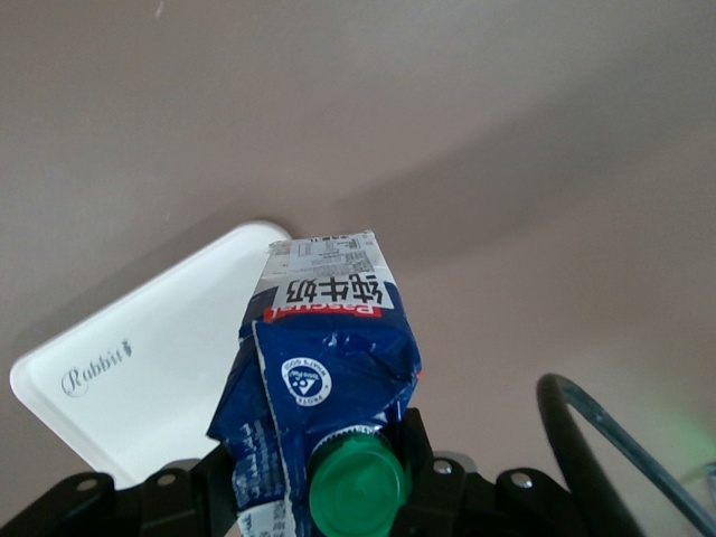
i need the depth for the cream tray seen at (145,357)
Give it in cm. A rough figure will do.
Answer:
approximately 43 cm
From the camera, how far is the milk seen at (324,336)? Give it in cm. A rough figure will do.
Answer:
approximately 13 cm
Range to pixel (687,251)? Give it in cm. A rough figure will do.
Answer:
approximately 44 cm
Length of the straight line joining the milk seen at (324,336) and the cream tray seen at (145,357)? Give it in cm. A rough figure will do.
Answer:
approximately 37 cm
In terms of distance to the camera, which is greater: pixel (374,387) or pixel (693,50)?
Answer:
pixel (693,50)
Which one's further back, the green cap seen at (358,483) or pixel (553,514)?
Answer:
the green cap seen at (358,483)
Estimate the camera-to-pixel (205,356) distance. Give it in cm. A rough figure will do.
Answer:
approximately 43 cm
